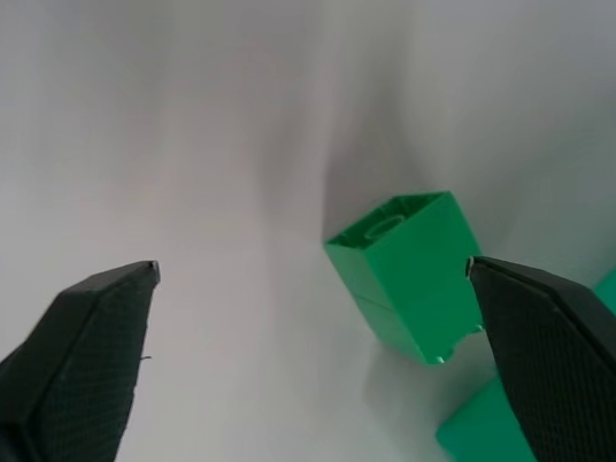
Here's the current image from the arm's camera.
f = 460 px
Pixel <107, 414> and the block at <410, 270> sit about 8.5 centimeters from each other.
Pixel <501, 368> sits 9.1 centimeters from the camera.
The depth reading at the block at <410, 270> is 12.8 centimeters.
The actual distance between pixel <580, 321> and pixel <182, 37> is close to 13.1 centimeters.
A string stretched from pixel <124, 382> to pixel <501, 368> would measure 7.3 centimeters.
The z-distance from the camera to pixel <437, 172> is 16.6 centimeters.
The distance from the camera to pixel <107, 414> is 7.3 centimeters.
